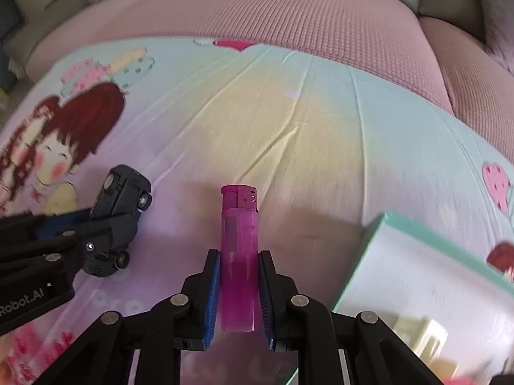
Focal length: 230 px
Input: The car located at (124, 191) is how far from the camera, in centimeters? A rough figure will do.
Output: Approximately 13 cm.
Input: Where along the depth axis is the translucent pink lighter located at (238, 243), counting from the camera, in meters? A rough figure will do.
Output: Around 0.12 m.
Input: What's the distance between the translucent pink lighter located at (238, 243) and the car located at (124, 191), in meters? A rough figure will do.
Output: Approximately 0.08 m.
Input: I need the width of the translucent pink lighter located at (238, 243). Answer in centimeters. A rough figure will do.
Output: I'd estimate 2 cm.
